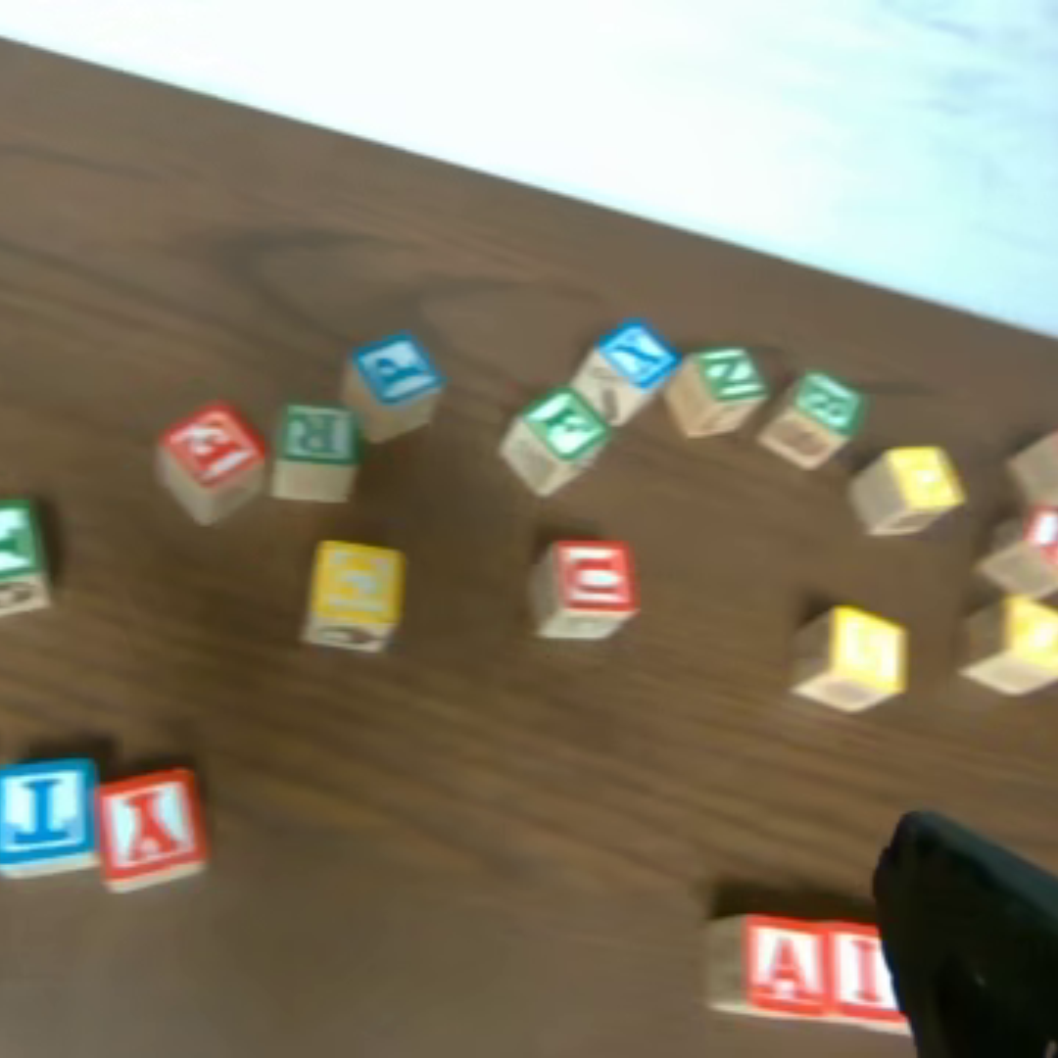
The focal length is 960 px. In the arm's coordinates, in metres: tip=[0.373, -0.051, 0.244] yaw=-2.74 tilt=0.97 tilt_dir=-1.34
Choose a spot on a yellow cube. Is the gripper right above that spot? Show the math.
Yellow cube: at (357, 589)
Where the gripper would land: (225, 987)
Error right in the picture ~ 0.033 m
Error up in the picture ~ 0.132 m
Picture right, in the arm's axes = (cos(yaw), sin(yaw)) = (cos(-2.74), sin(-2.74)) = (-0.920, -0.391)
Picture up, in the arm's axes = (-sin(yaw), cos(yaw)) = (0.391, -0.920)
Move = error right * picture right + error up * picture up = 0.033 * (-0.920, -0.391) + 0.132 * (0.391, -0.920) = (0.021, -0.134) m
Target = tip + move = (0.373, -0.051) + (0.021, -0.134) = (0.394, -0.185) m
Length of the move = sqrt(0.021**2 + (-0.134)**2) = 0.136 m
Lined up (within 0.02 m)? 0.136 >= 0.02, so no
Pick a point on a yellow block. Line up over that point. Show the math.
Yellow block: at (865, 636)
Where the gripper would land: (225, 987)
Error right in the picture ~ 0.243 m
Error up in the picture ~ 0.132 m
Picture right, in the arm's axes = (cos(yaw), sin(yaw)) = (cos(-2.74), sin(-2.74)) = (-0.920, -0.391)
Picture up, in the arm's axes = (-sin(yaw), cos(yaw)) = (0.391, -0.920)
Move = error right * picture right + error up * picture up = 0.243 * (-0.920, -0.391) + 0.132 * (0.391, -0.920) = (-0.172, -0.216) m
Target = tip + move = (0.373, -0.051) + (-0.172, -0.216) = (0.201, -0.267) m
Length of the move = sqrt((-0.172)**2 + (-0.216)**2) = 0.276 m
Already lined up (within 0.02 m)? 0.276 >= 0.02, so no
